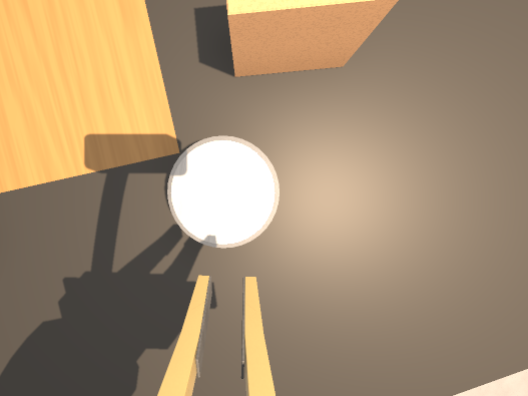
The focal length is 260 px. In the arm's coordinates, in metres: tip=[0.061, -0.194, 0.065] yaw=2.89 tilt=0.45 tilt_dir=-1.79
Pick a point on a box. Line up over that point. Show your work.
Box: pixel (305, 10)
Where the gripper would land: (235, 244)
Error right in the picture ≈ 0.036 m
Error up in the picture ≈ 0.139 m
Picture right, in the arm's axes = (cos(yaw), sin(yaw)) = (cos(2.89), sin(2.89)) = (-0.969, 0.249)
Picture up, in the arm's axes = (-sin(yaw), cos(yaw)) = (-0.249, -0.969)
Move = error right · picture right + error up · picture up = 0.036 · (-0.969, 0.249) + 0.139 · (-0.249, -0.969) = (-0.069, -0.126) m
Goal = tip + move = (0.061, -0.194) + (-0.069, -0.126) = (-0.008, -0.320) m
Length of the move = √((-0.069)² + (-0.126)²) = 0.144 m
Lined up to begin with (within 0.02 m)? 0.144 ≥ 0.02, so no
